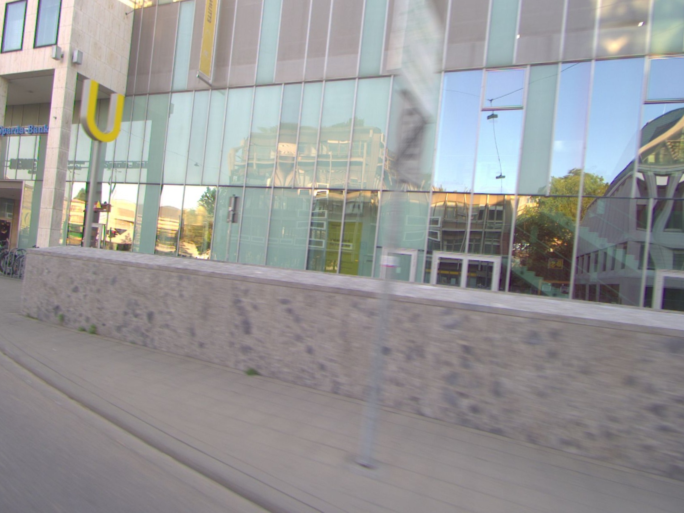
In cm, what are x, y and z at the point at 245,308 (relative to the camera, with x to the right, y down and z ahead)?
(-124, 64, 532)

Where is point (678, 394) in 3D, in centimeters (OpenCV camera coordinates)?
(293, 116, 378)

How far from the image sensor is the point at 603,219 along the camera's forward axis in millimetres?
48060

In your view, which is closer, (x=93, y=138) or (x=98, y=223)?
(x=93, y=138)

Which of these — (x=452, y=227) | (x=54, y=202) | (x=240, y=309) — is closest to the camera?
(x=240, y=309)

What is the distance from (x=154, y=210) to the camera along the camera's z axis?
21.2 meters

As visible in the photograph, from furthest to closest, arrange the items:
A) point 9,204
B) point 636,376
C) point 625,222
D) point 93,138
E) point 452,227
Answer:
point 452,227 > point 625,222 > point 9,204 > point 93,138 > point 636,376

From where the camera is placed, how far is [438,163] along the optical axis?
336 centimetres

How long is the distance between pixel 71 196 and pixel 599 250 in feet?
161

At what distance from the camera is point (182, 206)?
2053cm

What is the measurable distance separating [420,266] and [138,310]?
12050 mm

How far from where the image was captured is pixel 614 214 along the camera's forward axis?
143ft

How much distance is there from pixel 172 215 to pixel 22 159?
466 inches

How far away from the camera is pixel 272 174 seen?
18.9m

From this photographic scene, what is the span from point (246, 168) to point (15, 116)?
681 inches

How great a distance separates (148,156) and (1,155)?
12.0 meters

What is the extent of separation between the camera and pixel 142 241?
21327 mm

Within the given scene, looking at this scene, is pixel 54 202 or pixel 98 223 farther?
pixel 98 223

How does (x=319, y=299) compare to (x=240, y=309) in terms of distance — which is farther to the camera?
(x=240, y=309)

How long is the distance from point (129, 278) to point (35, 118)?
25.5m

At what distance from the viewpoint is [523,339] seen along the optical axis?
421 centimetres

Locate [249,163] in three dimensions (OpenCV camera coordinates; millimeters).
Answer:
(-4264, -4087, 19344)

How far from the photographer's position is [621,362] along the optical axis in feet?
13.0
